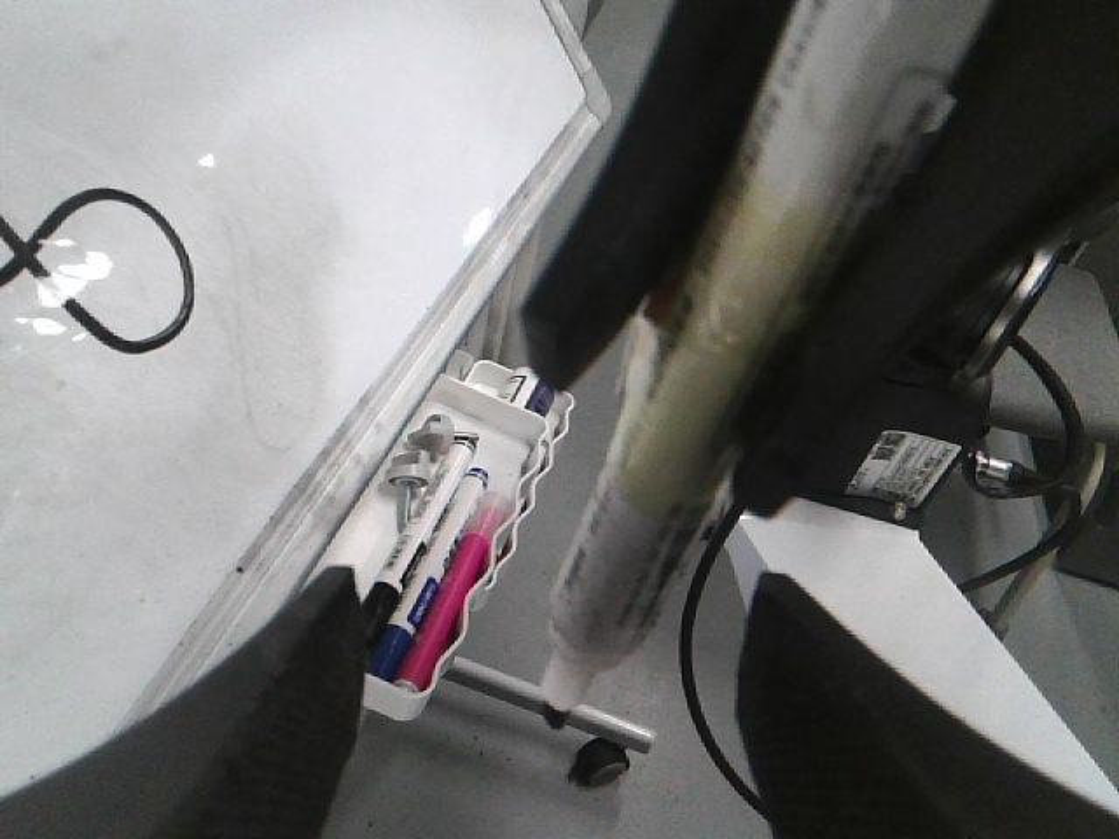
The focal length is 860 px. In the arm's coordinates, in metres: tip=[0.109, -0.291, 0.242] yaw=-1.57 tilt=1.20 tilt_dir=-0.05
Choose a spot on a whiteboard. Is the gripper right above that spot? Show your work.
Whiteboard: pixel (340, 156)
Going straight down, the gripper lands at: (550, 655)
Offset right in the picture ≈ -0.076 m
Offset up in the picture ≈ 0.244 m
Picture right, in the arm's axes = (cos(yaw), sin(yaw)) = (cos(-1.57), sin(-1.57)) = (0.001, -1.000)
Picture up, in the arm's axes = (-sin(yaw), cos(yaw)) = (1.000, 0.001)
Move = offset right * picture right + offset up * picture up = -0.076 * (0.001, -1.000) + 0.244 * (1.000, 0.001) = (0.244, 0.076) m
Target = tip + move = (0.109, -0.291) + (0.244, 0.076) = (0.353, -0.215) m
Distance to move = sqrt(0.244^2 + 0.076^2) = 0.256 m
Lined up (within 0.02 m)? 0.256 >= 0.02, so no
